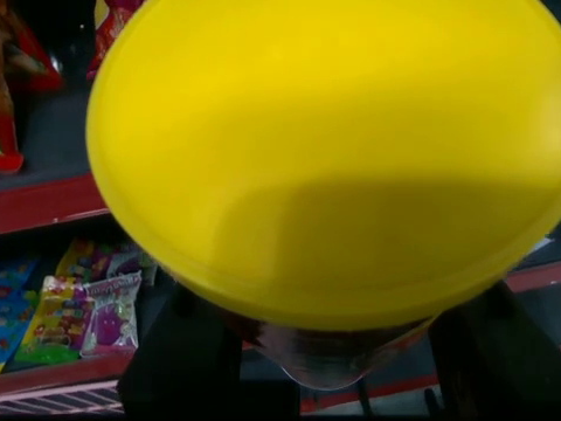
> how far pixel column 29, row 350 from pixel column 113, row 299
Answer in metres.
0.188
> Quick one: how much further out is pixel column 57, row 257 than pixel column 4, row 89, in metres?
0.424
> Work out how far pixel column 62, row 112 is from pixel column 4, row 89. Answer in metres.
0.054
